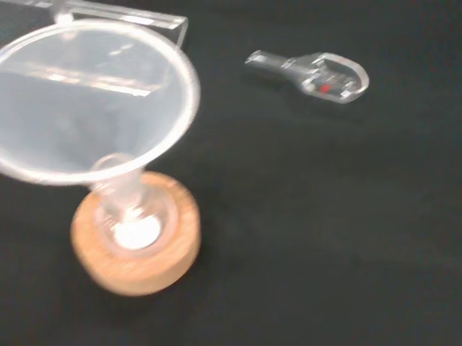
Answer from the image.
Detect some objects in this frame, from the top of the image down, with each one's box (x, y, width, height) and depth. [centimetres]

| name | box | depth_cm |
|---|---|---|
| clear acrylic stand | [0, 0, 188, 48] | 42.7 |
| clear plastic scoop | [245, 50, 124, 53] | 39.1 |
| round wooden base | [71, 172, 129, 124] | 27.5 |

